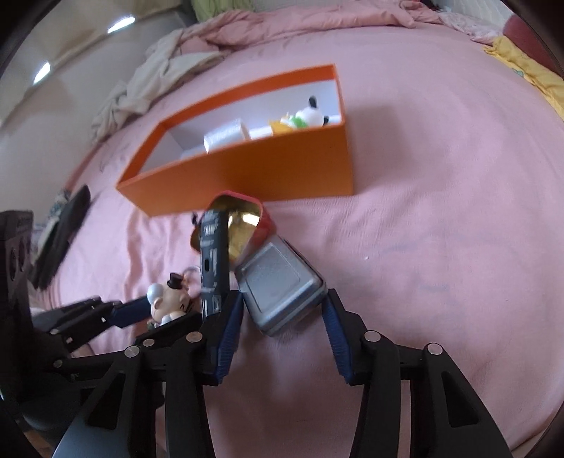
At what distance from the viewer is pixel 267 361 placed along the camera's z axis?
0.391 ft

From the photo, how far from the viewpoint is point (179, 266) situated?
0.187m

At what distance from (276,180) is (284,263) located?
72 millimetres

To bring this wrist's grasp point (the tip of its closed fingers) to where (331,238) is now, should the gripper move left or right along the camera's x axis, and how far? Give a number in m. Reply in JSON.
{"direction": "right", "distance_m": 0.035}

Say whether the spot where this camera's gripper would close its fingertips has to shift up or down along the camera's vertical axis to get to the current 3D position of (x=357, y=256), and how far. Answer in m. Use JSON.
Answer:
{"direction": "up", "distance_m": 0.024}

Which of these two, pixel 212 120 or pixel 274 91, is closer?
pixel 274 91

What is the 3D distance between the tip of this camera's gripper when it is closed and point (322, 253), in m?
0.041

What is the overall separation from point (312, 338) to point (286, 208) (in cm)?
10.3

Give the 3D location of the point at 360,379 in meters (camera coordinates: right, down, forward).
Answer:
(0.029, 0.052, 0.061)

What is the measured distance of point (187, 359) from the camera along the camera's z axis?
0.203 ft

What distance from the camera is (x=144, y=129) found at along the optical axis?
1.676ft

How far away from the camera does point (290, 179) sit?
0.155m

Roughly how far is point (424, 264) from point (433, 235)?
2.3 centimetres

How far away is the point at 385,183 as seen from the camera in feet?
0.497

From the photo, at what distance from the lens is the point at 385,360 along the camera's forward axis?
0.195 feet

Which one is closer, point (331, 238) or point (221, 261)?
point (221, 261)

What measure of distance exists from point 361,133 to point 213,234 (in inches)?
6.77

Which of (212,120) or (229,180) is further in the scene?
(212,120)

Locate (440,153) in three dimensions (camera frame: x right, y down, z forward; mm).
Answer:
(146, -76, 143)

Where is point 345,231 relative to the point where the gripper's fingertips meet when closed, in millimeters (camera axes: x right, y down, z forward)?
(45, -40, 16)

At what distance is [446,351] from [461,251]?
65 mm

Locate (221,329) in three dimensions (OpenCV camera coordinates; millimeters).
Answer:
(-24, 39, 81)

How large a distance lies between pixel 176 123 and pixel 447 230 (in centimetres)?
33.8

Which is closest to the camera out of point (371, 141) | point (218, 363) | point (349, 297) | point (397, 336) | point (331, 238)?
point (218, 363)

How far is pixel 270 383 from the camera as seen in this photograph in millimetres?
111

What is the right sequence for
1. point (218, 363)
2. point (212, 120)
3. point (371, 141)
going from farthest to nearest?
point (212, 120), point (371, 141), point (218, 363)

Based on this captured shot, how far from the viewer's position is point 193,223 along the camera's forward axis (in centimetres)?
20.6
